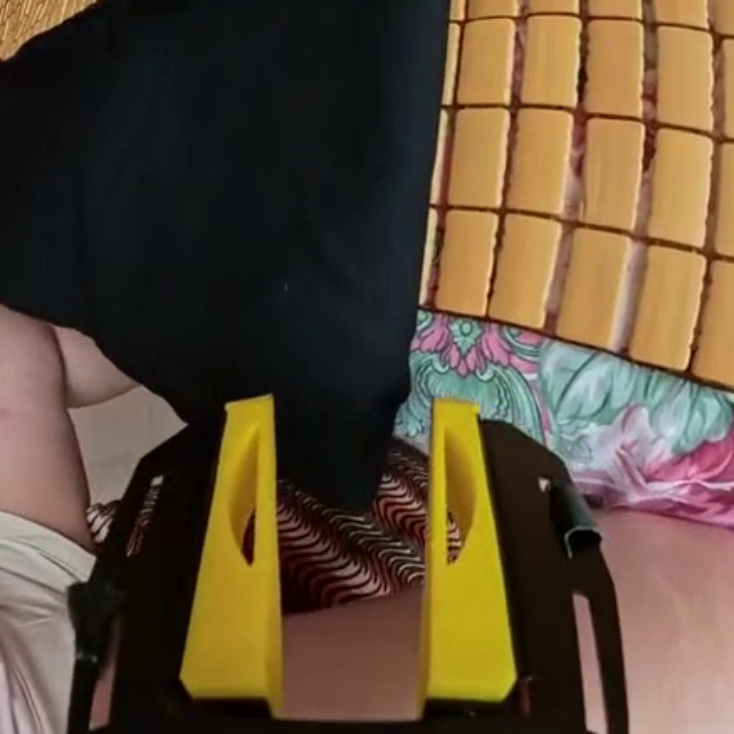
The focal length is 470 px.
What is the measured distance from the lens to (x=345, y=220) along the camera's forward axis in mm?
185

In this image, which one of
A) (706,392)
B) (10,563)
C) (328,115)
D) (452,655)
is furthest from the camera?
(10,563)

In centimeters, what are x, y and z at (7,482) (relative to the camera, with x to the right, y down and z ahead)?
(-34.1, 10.5, 36.2)

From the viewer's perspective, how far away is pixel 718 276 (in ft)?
0.407

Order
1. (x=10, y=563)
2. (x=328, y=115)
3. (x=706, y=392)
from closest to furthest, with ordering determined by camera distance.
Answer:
1. (x=706, y=392)
2. (x=328, y=115)
3. (x=10, y=563)

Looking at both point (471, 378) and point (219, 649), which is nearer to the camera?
point (219, 649)

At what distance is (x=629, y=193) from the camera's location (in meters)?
0.137

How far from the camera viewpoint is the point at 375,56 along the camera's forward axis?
16.7 cm

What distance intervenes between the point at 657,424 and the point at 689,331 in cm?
3.3

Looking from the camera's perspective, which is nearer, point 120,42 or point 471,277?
point 471,277

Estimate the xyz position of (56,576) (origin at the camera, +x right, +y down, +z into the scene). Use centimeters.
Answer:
(-25.8, 17.1, 31.7)

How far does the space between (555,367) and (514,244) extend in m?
0.045

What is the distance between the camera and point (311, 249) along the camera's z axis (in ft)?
0.638

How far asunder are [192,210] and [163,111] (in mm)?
64

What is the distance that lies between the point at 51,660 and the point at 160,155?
0.346 metres

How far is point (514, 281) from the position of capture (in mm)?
160

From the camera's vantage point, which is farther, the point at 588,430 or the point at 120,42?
the point at 120,42

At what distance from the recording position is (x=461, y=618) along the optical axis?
0.212 feet

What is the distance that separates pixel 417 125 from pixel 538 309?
81 mm

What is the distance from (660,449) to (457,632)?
0.401 feet

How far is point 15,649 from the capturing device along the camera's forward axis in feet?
0.792

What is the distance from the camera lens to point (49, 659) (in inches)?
9.98

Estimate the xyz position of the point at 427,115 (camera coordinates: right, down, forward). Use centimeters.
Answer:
(2.3, -9.5, 16.4)
